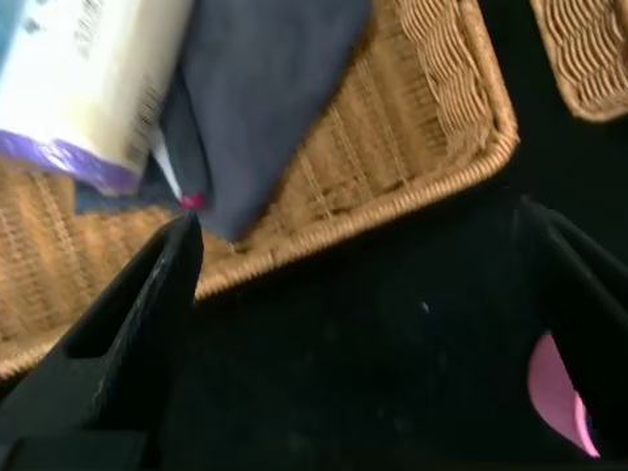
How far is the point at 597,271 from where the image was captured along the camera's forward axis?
0.289ft

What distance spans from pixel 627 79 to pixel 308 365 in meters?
0.250

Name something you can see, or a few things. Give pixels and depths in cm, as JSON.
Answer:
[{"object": "lilac bag roll", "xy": [83, 79], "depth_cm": 16.6}]

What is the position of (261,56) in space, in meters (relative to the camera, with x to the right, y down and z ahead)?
(-0.029, -0.098, 0.232)

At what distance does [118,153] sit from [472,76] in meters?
0.172

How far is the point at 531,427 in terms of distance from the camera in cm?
27.3

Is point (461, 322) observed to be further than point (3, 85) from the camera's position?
Yes

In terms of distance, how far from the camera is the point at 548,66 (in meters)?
0.277

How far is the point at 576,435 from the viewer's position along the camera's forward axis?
9.23 inches

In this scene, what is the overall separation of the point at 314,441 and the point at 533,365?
0.150m

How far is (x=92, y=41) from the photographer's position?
0.560 ft

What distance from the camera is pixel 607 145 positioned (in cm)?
28.1

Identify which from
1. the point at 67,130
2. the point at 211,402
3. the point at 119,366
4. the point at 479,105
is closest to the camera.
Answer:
the point at 119,366

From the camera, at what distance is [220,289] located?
0.260 m

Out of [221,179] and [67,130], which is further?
[221,179]

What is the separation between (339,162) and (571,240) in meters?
0.172

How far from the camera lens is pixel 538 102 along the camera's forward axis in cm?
27.6

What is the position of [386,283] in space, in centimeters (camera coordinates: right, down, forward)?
(4.6, 3.0, 26.7)
